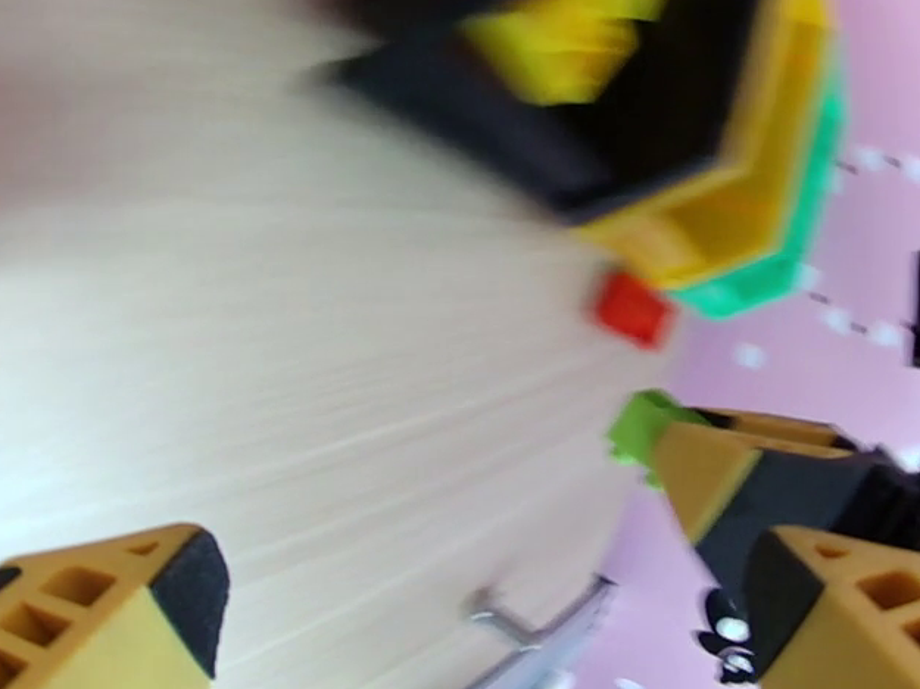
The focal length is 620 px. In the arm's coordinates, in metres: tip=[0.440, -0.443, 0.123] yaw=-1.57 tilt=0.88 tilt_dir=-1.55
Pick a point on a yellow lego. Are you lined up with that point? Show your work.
Yellow lego: at (558, 41)
Spot straight below the gripper: (180, 334)
Offset right in the picture ≈ 0.101 m
Offset up in the picture ≈ 0.067 m
Picture right, in the arm's axes = (cos(yaw), sin(yaw)) = (cos(-1.57), sin(-1.57)) = (0.001, -1.000)
Picture up, in the arm's axes = (-sin(yaw), cos(yaw)) = (1.000, 0.001)
Move = offset right × picture right + offset up × picture up = 0.101 × (0.001, -1.000) + 0.067 × (1.000, 0.001) = (0.067, -0.101) m
Goal = tip + move = (0.440, -0.443) + (0.067, -0.101) = (0.507, -0.544) m
Distance to move = √(0.067² + (-0.101)²) = 0.121 m
Lined up (within 0.02 m)? 0.121 ≥ 0.02, so no
